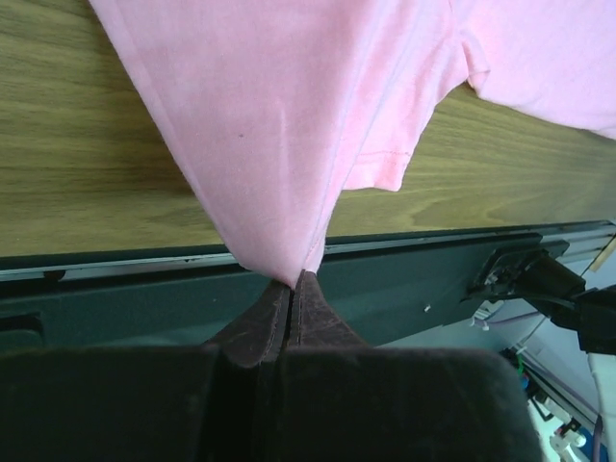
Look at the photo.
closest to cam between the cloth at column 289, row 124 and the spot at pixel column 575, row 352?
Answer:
The cloth at column 289, row 124
